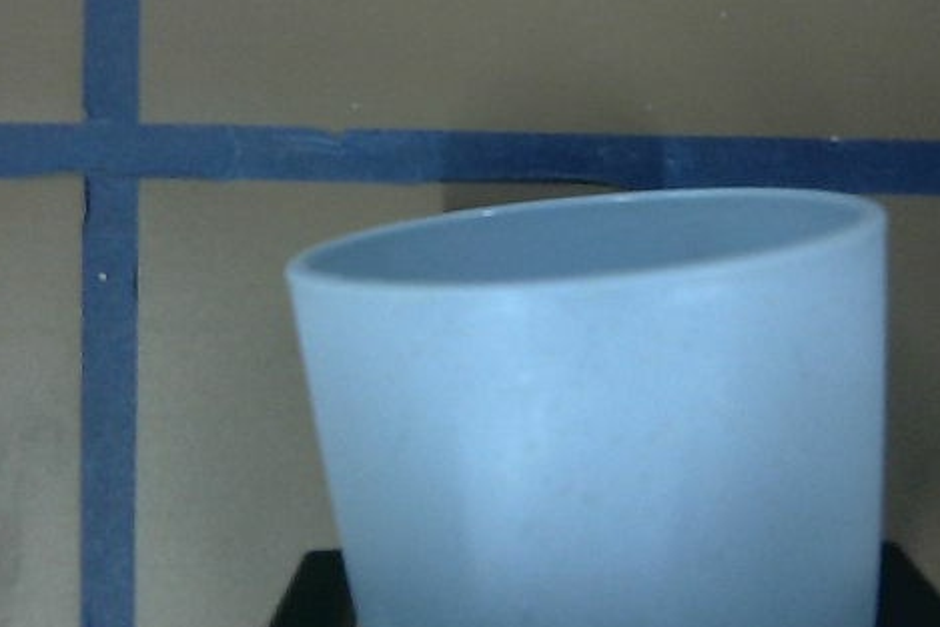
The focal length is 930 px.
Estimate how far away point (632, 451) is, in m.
0.102
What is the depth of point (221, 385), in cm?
17.1
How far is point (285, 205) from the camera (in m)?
0.170
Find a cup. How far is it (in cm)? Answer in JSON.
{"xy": [600, 409], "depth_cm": 10.1}
